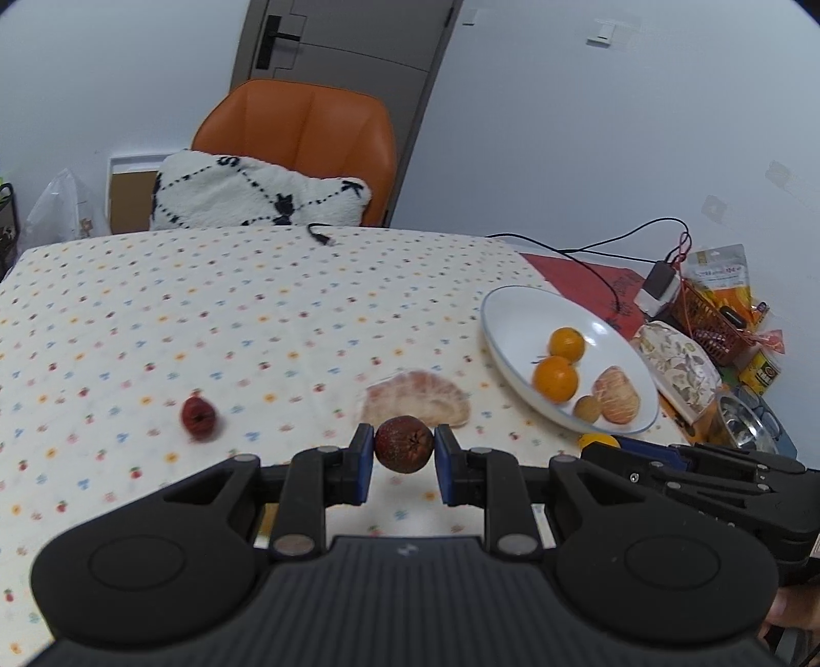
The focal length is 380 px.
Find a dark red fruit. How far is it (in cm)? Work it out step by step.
Pixel: (403, 445)
Edges: (403, 415), (403, 473)
Span in pixels = 473 - 415 = 58 px
Actual span ≈ 2.3 cm
Distance = focal length * actual span / span in pixels = 380 * 2.3 / 58 = 15.1 cm
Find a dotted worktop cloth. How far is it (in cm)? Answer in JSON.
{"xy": [269, 320], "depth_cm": 31.0}
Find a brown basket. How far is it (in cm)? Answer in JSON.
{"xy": [713, 332], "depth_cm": 58.6}
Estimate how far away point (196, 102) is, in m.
1.120
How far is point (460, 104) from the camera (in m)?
1.361
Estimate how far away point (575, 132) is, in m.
0.941
